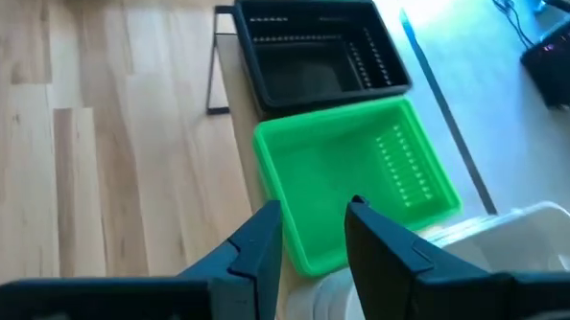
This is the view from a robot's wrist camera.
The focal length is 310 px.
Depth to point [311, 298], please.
20.1 centimeters

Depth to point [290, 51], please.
34.6 centimeters

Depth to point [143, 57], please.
45.7 centimeters

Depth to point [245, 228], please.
8.1 centimeters

